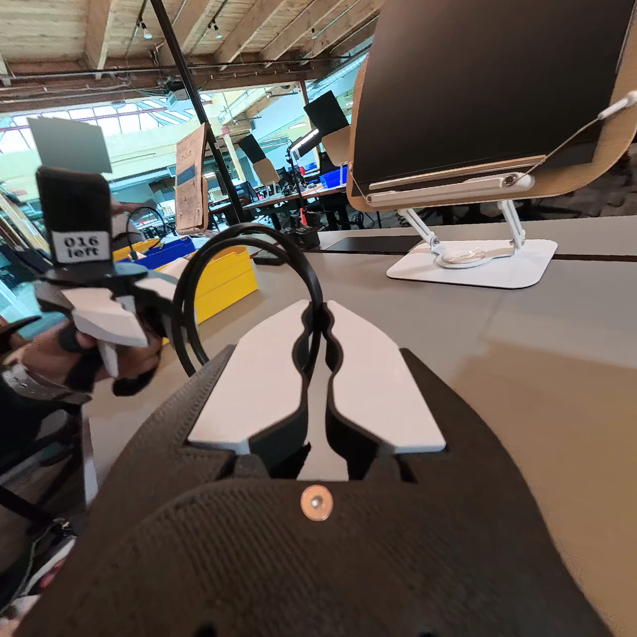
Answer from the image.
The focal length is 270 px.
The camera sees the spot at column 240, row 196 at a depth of 461 centimetres.
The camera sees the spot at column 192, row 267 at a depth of 15 centimetres.
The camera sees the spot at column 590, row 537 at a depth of 15 centimetres.
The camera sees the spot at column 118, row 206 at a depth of 149 centimetres.
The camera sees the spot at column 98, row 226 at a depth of 24 centimetres.
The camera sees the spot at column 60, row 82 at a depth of 424 centimetres.
